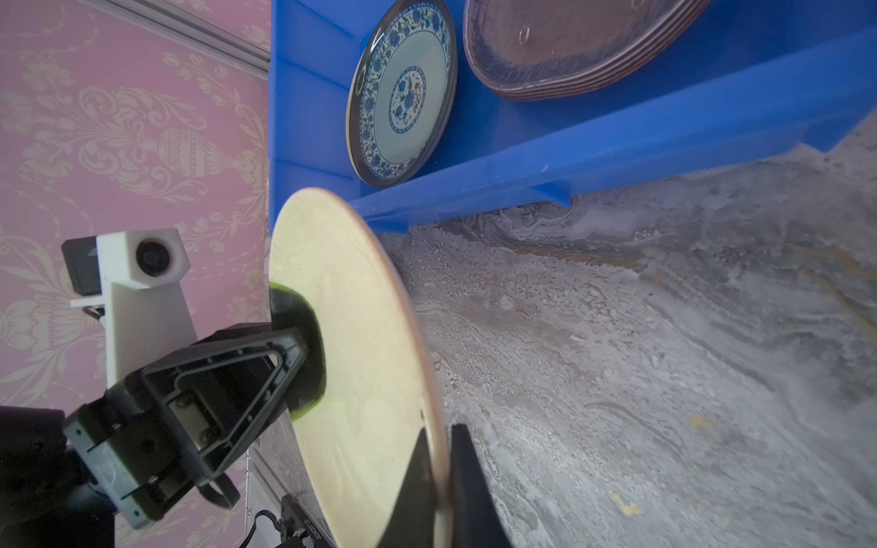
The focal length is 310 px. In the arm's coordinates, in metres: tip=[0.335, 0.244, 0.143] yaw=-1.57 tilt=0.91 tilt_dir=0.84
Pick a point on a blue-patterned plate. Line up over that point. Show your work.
Blue-patterned plate: at (403, 86)
Spot straight below the gripper: (587, 372)
Error right in the picture ≈ -0.143 m
Error up in the picture ≈ 0.224 m
Picture right, in the arm's axes = (cos(yaw), sin(yaw)) = (cos(-1.57), sin(-1.57)) = (0.001, -1.000)
Picture up, in the arm's axes = (-sin(yaw), cos(yaw)) = (1.000, 0.001)
Move = error right × picture right + error up × picture up = -0.143 × (0.001, -1.000) + 0.224 × (1.000, 0.001) = (0.224, 0.143) m
Goal = tip + move = (0.335, 0.244) + (0.224, 0.143) = (0.559, 0.387) m
Length of the move = √(0.224² + 0.143²) = 0.266 m
Lined up to begin with (within 0.02 m)? 0.266 ≥ 0.02, so no
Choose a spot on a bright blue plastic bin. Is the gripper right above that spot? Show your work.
Bright blue plastic bin: at (763, 82)
Spot straight below the gripper: (587, 372)
Error right in the picture ≈ 0.076 m
Error up in the picture ≈ 0.090 m
Picture right, in the arm's axes = (cos(yaw), sin(yaw)) = (cos(-1.57), sin(-1.57)) = (0.001, -1.000)
Picture up, in the arm's axes = (-sin(yaw), cos(yaw)) = (1.000, 0.001)
Move = error right × picture right + error up × picture up = 0.076 × (0.001, -1.000) + 0.090 × (1.000, 0.001) = (0.090, -0.076) m
Goal = tip + move = (0.335, 0.244) + (0.090, -0.076) = (0.425, 0.168) m
Length of the move = √(0.090² + (-0.076)²) = 0.118 m
Lined up (within 0.02 m)? 0.118 ≥ 0.02, so no
